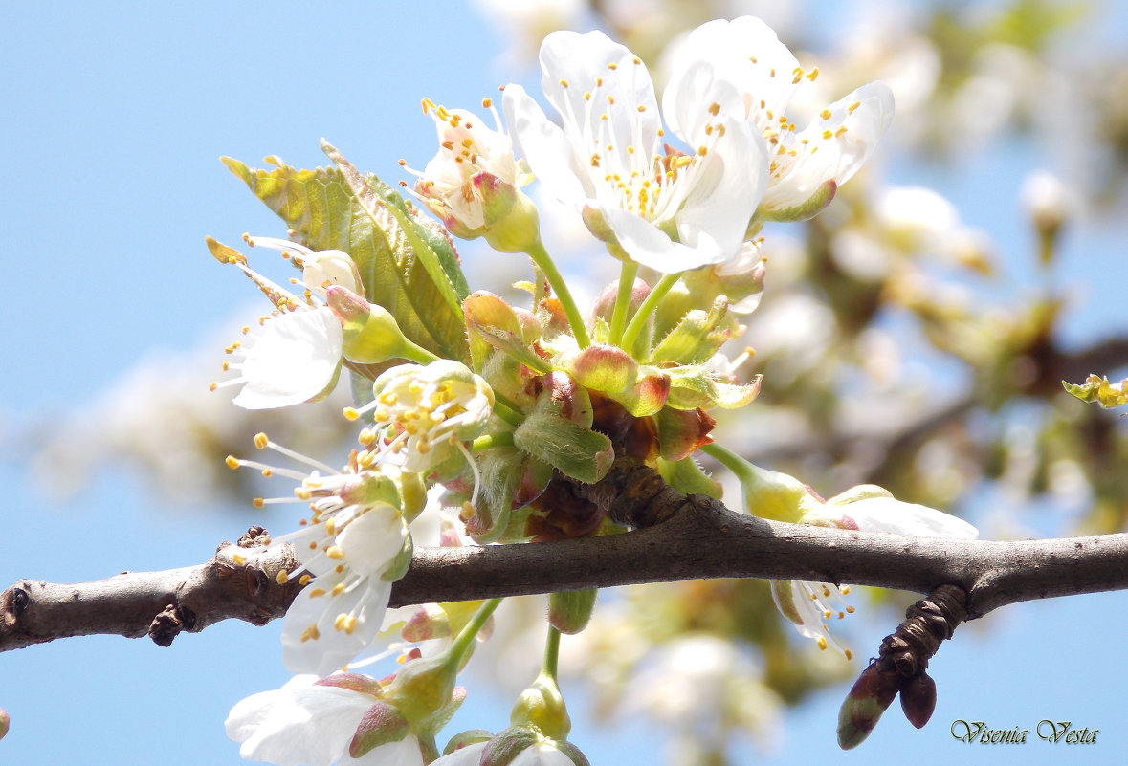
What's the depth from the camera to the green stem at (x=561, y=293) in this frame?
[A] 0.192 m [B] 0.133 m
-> B
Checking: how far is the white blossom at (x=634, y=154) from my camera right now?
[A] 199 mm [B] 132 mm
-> B
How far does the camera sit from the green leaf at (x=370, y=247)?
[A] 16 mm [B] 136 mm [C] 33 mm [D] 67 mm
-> B
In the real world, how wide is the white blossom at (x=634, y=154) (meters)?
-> 0.021 m.
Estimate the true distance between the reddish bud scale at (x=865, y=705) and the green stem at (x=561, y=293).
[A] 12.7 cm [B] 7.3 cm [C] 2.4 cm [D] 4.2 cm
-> D
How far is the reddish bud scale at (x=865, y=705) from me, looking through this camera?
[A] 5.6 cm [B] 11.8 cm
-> B
